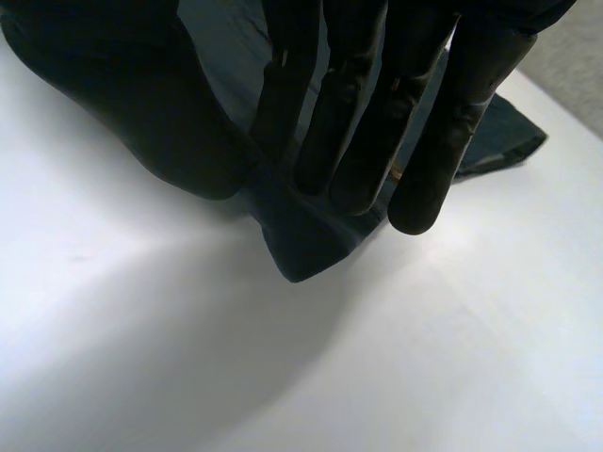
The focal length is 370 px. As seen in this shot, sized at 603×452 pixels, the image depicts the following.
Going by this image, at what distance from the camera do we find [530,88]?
2.006 feet

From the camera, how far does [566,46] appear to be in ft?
1.91

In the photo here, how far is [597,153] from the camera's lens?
1.798 ft

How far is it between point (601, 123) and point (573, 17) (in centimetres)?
17.0

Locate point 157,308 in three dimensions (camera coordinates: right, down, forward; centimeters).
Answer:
(-7.7, 4.7, 20.3)

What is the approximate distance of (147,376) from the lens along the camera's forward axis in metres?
0.19

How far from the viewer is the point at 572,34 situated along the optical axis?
574 millimetres

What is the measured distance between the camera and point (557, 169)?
0.48 m

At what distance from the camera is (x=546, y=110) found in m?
0.58

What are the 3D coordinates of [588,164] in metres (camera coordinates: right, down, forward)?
(0.412, -0.083, 0.521)

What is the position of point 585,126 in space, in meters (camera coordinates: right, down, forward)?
(0.464, -0.156, 0.593)

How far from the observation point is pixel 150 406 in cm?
18.0

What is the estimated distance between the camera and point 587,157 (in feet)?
1.75
